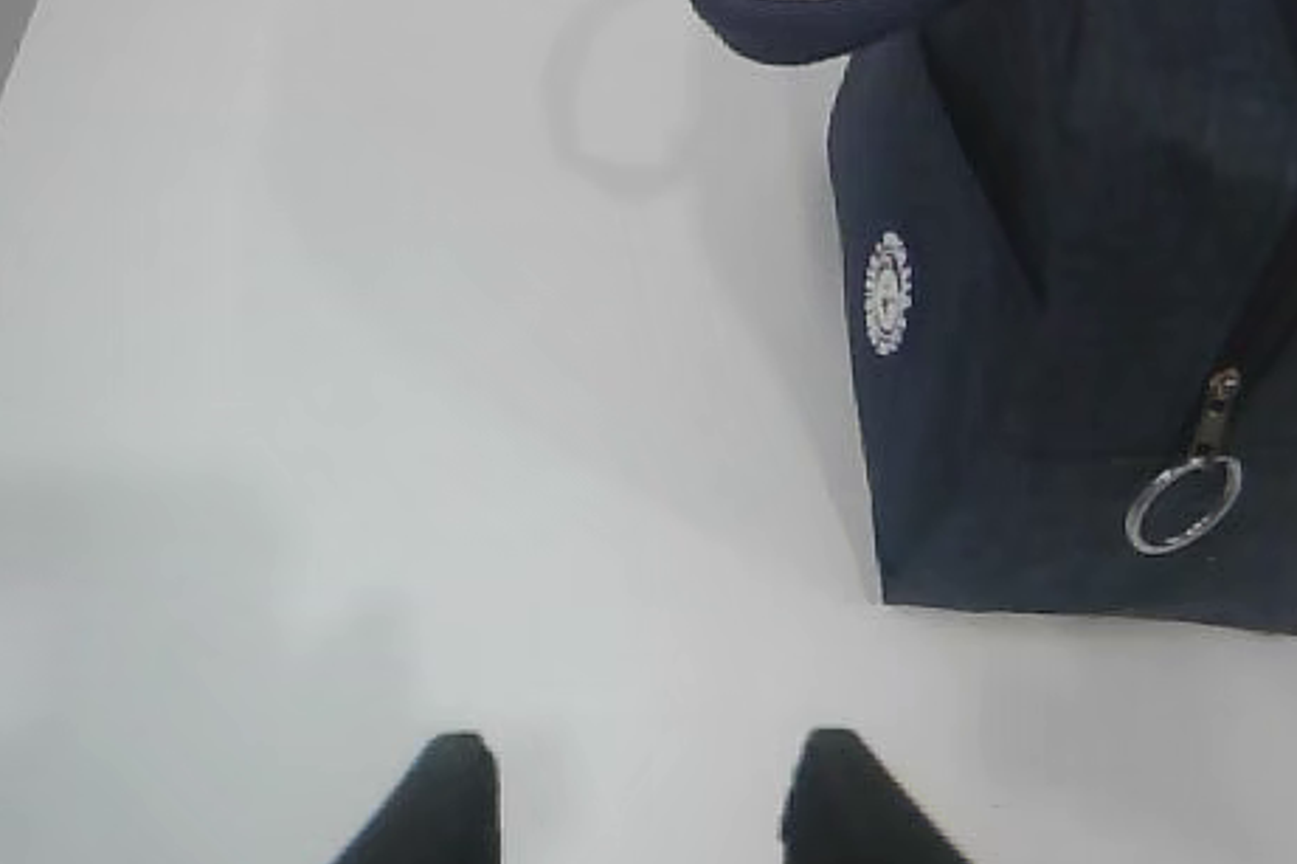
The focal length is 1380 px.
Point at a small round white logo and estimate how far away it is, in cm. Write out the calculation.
Pixel: (890, 291)
Edge pixels: (882, 356), (892, 232)
Apparent span = sqrt((892 - 882)**2 + (356 - 232)**2) = 124 px
Physical span ~ 3.5 cm
Distance = focal length * physical span / apparent span = 1380 * 3.5 / 124 = 39.0 cm
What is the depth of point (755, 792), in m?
0.357
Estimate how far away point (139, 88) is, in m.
0.514
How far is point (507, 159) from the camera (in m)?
0.494
